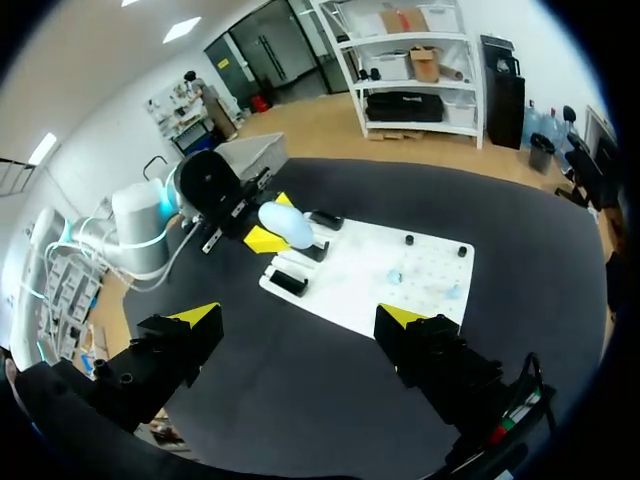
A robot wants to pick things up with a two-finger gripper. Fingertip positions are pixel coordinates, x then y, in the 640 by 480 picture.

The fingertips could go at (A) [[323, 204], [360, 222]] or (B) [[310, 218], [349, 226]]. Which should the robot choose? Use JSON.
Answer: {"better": "B", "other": "misses"}

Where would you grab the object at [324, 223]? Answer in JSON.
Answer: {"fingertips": [[322, 233], [334, 214]]}

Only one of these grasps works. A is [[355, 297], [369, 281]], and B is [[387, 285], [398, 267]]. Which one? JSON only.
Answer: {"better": "B", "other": "misses"}

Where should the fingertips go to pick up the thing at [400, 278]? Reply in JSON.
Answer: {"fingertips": [[385, 285], [402, 268]]}

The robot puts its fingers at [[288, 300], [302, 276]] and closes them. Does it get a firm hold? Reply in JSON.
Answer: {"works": true}

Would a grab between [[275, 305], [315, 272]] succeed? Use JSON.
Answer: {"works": true}

